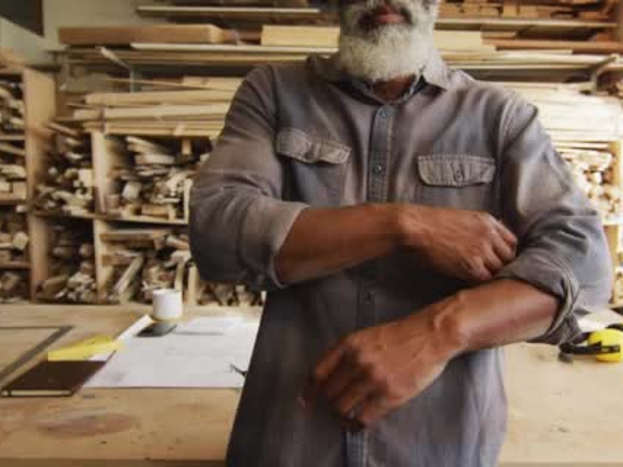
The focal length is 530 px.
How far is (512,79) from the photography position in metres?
3.87

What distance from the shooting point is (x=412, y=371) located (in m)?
0.73

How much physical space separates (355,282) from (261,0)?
13.6 ft

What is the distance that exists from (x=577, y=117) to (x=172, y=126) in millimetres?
2780

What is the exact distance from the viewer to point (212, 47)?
3495mm

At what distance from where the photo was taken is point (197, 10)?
4408mm

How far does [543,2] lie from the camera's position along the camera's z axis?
4.45 meters

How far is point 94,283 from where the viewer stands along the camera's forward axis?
400 cm

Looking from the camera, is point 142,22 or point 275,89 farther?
point 142,22

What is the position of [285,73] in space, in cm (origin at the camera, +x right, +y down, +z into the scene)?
(-5, -31, 104)

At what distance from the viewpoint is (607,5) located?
4366mm

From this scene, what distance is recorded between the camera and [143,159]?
12.7ft

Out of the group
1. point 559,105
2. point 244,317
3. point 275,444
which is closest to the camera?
point 275,444

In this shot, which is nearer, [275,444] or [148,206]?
[275,444]

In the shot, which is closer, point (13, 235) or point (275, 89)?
point (275, 89)

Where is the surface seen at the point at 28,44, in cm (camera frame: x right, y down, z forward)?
(-237, -159, 473)

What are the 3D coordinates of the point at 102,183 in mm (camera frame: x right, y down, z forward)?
(-1428, -347, 3822)

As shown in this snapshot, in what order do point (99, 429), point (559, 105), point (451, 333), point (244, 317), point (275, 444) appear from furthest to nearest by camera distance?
point (559, 105) → point (244, 317) → point (99, 429) → point (275, 444) → point (451, 333)

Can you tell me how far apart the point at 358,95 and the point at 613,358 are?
1.13m

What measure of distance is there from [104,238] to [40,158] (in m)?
1.00

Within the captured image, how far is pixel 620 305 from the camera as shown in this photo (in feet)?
12.2

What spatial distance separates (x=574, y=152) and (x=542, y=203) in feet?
10.4

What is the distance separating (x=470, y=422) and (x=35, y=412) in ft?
3.29
